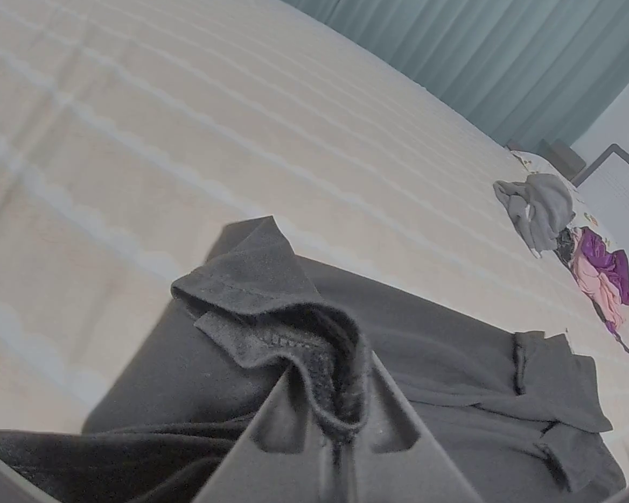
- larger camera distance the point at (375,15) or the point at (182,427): the point at (375,15)
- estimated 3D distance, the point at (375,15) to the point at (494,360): 159.5 cm
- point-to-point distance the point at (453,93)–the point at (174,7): 146.9 cm
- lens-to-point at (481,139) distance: 94.3 cm
